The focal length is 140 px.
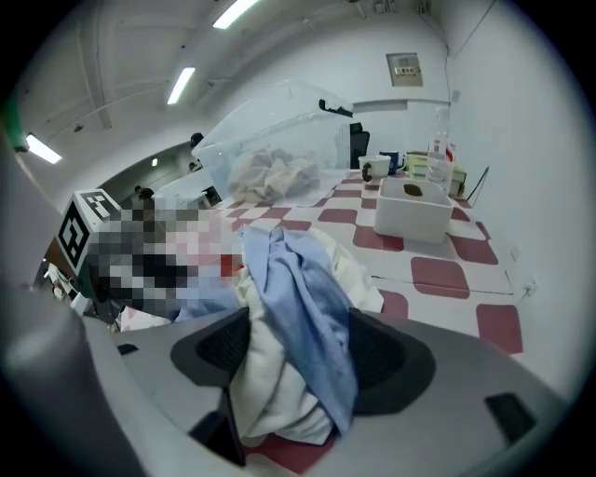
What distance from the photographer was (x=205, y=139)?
1.291ft

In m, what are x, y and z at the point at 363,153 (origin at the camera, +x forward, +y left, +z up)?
(1.714, -0.954, 1.273)

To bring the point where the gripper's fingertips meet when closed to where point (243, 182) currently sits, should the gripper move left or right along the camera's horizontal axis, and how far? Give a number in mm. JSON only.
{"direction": "left", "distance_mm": 194}

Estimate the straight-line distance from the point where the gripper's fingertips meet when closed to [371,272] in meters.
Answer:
0.13

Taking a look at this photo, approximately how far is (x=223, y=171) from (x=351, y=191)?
49.6cm

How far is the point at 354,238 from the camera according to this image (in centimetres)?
23.7

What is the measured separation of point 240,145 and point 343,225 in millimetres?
372

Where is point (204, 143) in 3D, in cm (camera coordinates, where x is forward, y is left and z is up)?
(41.2, 35.2, 37.6)

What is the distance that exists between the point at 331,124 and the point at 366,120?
245.5 centimetres

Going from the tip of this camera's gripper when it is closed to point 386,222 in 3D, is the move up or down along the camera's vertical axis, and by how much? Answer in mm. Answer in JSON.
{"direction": "up", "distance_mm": 86}

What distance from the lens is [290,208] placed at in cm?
40.4

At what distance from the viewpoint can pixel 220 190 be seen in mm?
621

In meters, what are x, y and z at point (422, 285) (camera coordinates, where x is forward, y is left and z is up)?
(0.136, -0.155, -0.054)

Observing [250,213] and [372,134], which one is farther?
[372,134]

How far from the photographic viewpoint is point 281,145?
1.011ft

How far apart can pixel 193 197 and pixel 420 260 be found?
6.227 ft

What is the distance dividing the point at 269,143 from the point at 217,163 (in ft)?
1.02

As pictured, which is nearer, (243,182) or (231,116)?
(231,116)

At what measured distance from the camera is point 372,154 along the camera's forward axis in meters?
2.11

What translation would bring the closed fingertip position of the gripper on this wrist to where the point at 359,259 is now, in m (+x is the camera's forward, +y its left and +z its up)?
(0.089, -0.099, 0.027)

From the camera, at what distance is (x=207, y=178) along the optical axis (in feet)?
4.81

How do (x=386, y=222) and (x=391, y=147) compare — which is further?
(x=391, y=147)

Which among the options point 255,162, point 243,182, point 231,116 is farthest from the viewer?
point 243,182

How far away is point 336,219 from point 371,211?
85 mm

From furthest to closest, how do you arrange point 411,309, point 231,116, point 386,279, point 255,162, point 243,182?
point 243,182 → point 255,162 → point 231,116 → point 386,279 → point 411,309

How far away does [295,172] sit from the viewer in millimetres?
385

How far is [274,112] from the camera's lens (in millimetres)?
237
